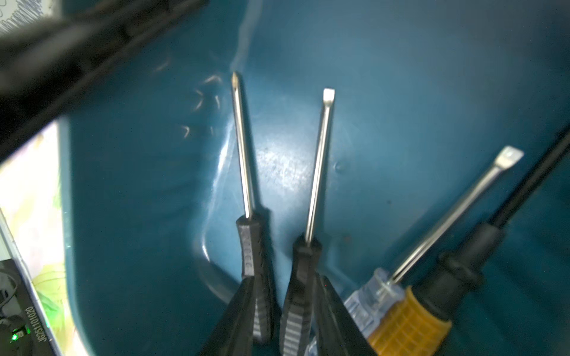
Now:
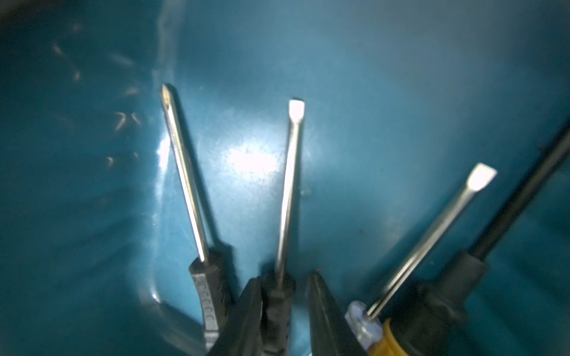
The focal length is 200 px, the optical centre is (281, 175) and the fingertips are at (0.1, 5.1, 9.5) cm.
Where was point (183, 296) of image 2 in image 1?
[226, 255]
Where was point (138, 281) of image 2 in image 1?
[193, 237]
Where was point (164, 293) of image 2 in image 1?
[212, 251]
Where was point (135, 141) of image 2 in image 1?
[209, 118]
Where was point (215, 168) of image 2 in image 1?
[265, 144]
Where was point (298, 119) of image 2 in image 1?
[329, 101]
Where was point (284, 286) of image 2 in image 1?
[312, 245]
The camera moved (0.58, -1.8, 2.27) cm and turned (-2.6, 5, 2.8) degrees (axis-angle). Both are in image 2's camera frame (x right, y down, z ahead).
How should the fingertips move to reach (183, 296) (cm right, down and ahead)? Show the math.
In image 1: (226, 255)
Lens distortion: small
Corrected for the turn = (226, 255) rotated by (2.6, -5, -2.8) degrees = (212, 250)
Disparity in y = 250 − 296 = -46 px
Pixels from centre = 250 − 175 = 75 px
Depth = (focal length × move down − pixels from centre × move ahead) ÷ disparity = (200 × (-1.8) − 75 × 2.27) ÷ (-46) = (-360 − 170.25) ÷ (-46) = -530.25 ÷ (-46) = 11.5 cm
Right of the camera ≈ -5.7 cm
Down from the camera ≈ 6.5 cm
From the fingertips = (right, down, depth) − fingertips = (-5.7, 6.5, 11.5) − (0.1, 5.1, 9.5) = (-5.8, 1.4, 2.0) cm
Between the fingers? no
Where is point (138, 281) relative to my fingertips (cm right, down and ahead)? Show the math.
In image 1: (193, 237)
Lens distortion: small
Corrected for the turn = (193, 237) rotated by (2.6, -5, -2.8) degrees = (176, 234)
Disparity in y = 234 − 281 = -47 px
Pixels from centre = 234 − 175 = 59 px
Depth = (focal length × move down − pixels from centre × move ahead) ÷ disparity = (200 × (-1.8) − 59 × 2.27) ÷ (-47) = (-360 − 133.93) ÷ (-47) = -493.93 ÷ (-47) = 10.5 cm
Right of the camera ≈ -7.6 cm
Down from the camera ≈ 5.2 cm
From the fingertips = (right, down, depth) − fingertips = (-7.6, 5.2, 10.5) − (0.1, 5.1, 9.5) = (-7.7, 0.1, 1.0) cm
Between the fingers? no
